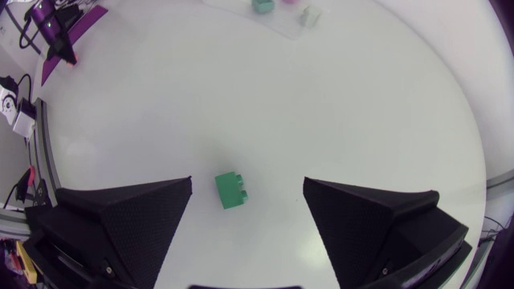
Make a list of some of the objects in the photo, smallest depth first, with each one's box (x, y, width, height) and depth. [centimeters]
teal toy brick: [215, 172, 33, 38]; 16.7 cm
clear plastic tray: [203, 0, 106, 39]; 27.6 cm

